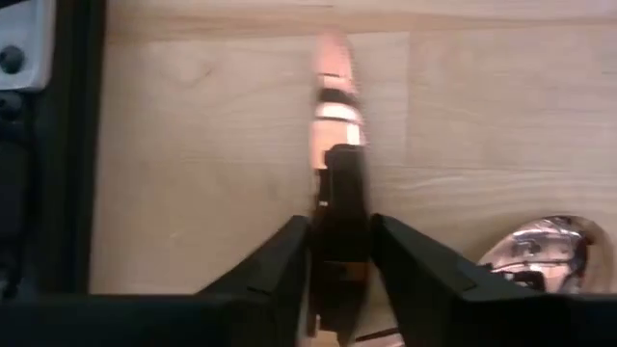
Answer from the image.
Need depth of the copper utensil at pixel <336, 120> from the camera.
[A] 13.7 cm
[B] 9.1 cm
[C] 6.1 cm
[B]
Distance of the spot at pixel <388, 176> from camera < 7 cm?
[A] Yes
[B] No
[B]
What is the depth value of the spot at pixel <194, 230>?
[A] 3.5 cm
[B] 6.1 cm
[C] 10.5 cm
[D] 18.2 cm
[C]
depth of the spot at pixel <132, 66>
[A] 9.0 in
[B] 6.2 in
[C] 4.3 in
[C]
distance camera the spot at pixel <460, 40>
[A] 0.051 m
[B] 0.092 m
[B]
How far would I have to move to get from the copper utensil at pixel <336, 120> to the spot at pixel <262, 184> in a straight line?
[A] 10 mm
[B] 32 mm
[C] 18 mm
[B]
